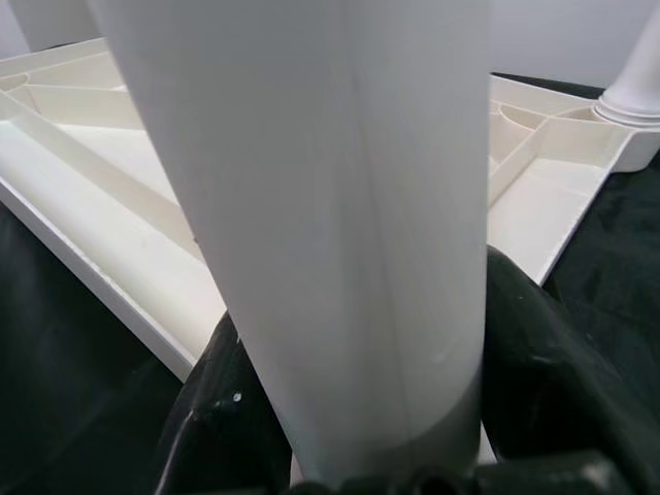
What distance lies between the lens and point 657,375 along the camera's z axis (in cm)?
19.4

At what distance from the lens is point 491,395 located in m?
0.061

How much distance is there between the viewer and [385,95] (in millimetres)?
48

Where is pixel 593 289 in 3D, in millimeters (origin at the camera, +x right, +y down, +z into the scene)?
(147, 27, 232)

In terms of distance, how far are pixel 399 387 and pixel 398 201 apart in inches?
0.97

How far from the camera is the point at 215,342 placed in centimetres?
6.8

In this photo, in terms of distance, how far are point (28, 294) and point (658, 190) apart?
44.5 centimetres

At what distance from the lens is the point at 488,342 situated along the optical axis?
6.1 centimetres

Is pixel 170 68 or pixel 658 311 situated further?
pixel 658 311

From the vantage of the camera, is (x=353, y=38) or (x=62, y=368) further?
(x=62, y=368)

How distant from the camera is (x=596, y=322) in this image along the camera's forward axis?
0.214 metres

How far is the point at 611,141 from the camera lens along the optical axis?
1.128 feet

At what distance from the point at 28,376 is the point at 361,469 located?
0.199 metres

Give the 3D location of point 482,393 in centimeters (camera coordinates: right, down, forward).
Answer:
(2.3, 2.3, 6.4)

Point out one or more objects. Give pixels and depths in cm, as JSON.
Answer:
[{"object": "leg", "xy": [330, 228], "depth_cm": 5.4}]

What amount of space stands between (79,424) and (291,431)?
0.162 meters

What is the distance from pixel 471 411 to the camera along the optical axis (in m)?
0.063
